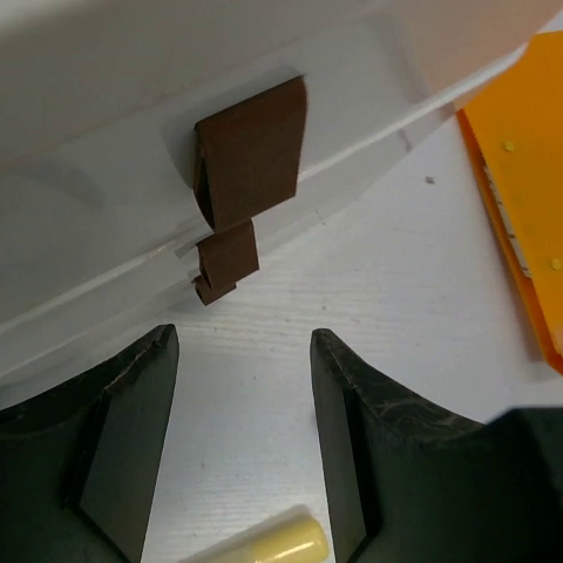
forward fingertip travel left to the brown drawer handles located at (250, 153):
0.8 centimetres
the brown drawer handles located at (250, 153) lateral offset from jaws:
right by 0.3 centimetres
